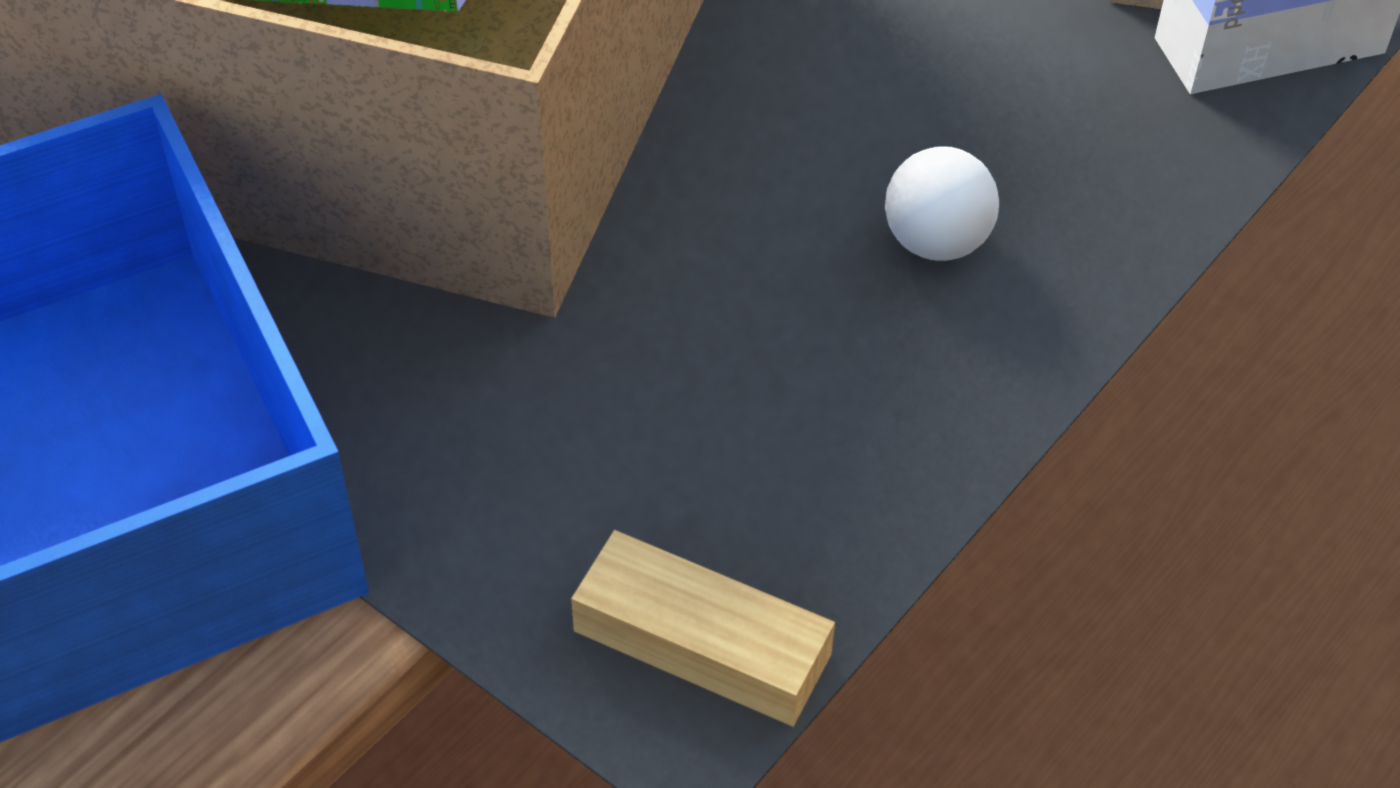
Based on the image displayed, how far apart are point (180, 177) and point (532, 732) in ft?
2.37

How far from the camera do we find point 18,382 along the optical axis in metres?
0.75

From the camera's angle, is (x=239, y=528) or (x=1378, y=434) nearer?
(x=239, y=528)

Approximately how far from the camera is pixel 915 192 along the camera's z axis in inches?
30.11

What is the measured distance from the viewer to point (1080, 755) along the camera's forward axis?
4.493ft

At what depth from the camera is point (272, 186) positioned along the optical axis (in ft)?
2.51

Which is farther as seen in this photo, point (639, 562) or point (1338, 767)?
point (1338, 767)

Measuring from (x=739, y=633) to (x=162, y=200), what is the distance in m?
0.27

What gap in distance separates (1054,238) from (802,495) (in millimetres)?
159

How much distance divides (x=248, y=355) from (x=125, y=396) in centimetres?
5.1

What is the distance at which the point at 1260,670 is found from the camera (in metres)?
1.41

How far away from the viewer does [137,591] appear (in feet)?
2.10

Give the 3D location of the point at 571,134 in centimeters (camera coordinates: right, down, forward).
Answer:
(-4.6, -9.2, 73.4)

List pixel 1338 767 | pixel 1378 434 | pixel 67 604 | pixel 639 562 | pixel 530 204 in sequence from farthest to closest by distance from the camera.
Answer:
pixel 1378 434 → pixel 1338 767 → pixel 530 204 → pixel 639 562 → pixel 67 604

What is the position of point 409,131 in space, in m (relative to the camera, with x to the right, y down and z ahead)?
(-0.101, -0.091, 0.718)

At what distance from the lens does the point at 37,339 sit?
0.76 meters

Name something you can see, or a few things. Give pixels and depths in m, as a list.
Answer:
- block (703,627): 0.668 m

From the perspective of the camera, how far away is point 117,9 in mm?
716
